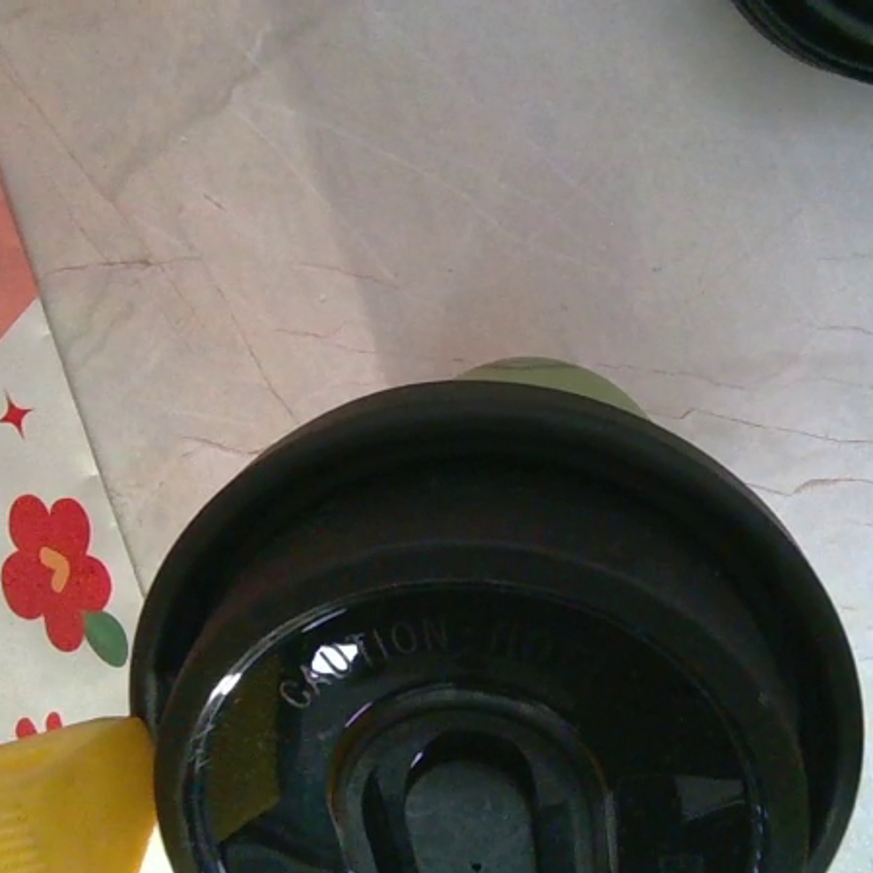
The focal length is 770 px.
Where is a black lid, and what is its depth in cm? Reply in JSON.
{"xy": [487, 664], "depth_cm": 7.5}
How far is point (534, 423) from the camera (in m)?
0.080
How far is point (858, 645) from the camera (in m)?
0.205
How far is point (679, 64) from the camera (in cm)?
16.5
